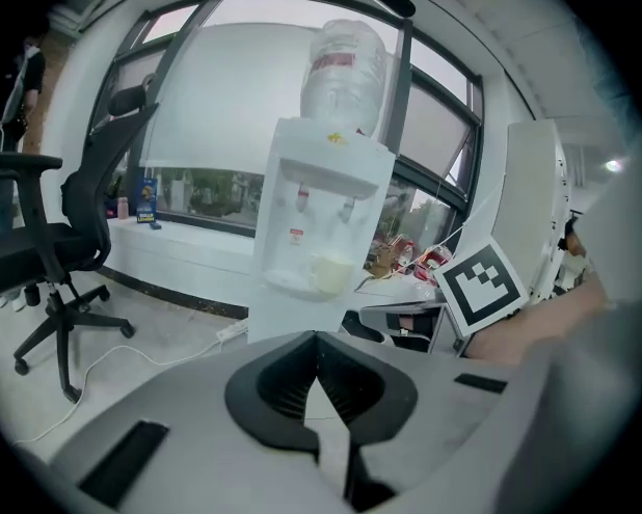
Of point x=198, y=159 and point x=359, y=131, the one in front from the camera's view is point x=359, y=131.
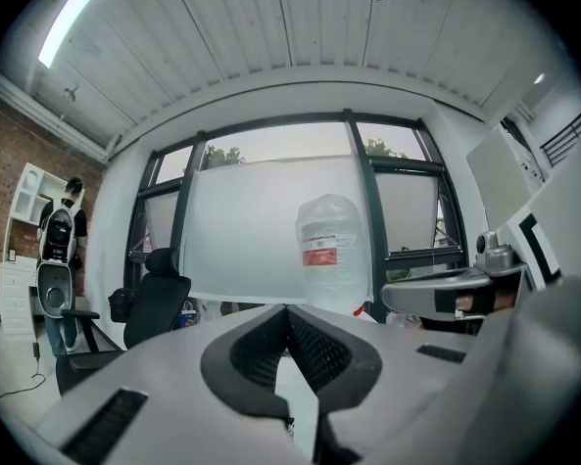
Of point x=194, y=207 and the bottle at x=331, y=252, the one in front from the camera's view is the bottle at x=331, y=252.
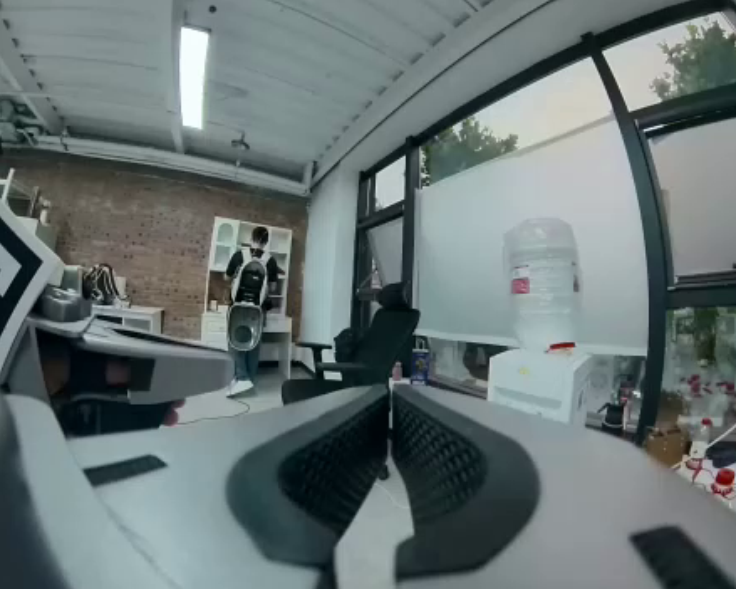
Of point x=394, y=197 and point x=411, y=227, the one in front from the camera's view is point x=411, y=227.
